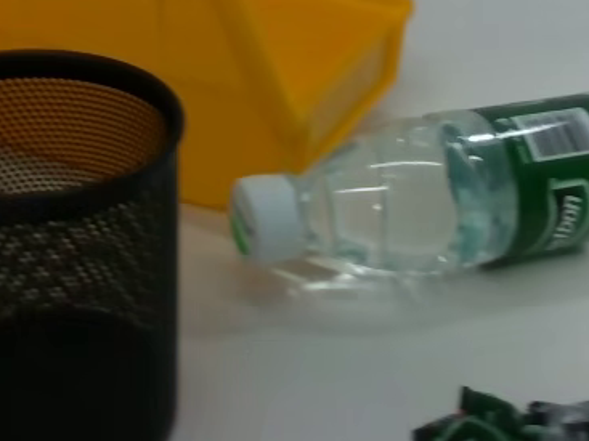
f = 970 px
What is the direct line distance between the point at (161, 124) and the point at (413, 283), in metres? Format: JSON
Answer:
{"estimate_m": 0.148}
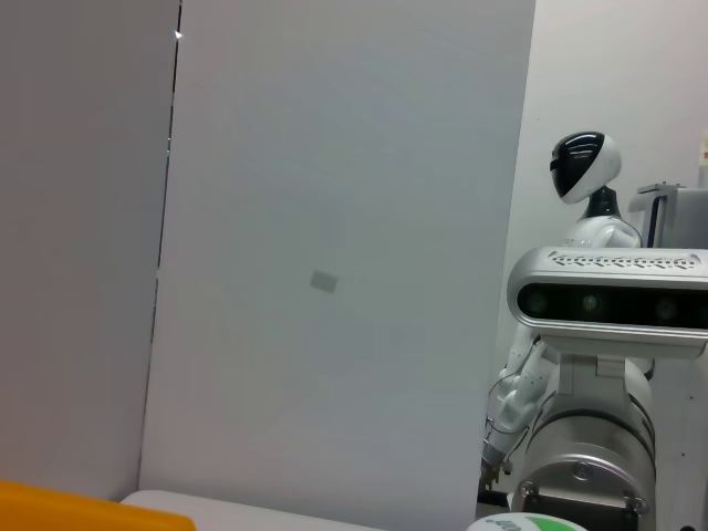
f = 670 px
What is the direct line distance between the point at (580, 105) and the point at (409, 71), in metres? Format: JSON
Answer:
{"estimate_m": 2.116}
